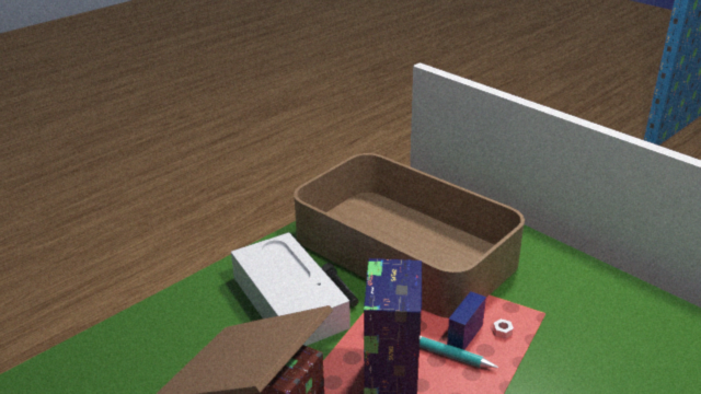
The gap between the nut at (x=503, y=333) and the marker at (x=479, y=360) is 61 mm.
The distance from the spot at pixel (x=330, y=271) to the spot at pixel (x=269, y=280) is 119 mm.
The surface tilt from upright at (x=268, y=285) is 90 deg.
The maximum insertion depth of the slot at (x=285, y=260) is 6 mm.
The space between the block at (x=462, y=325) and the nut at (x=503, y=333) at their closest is 17 mm.
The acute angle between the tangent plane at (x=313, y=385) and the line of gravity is 0 deg.
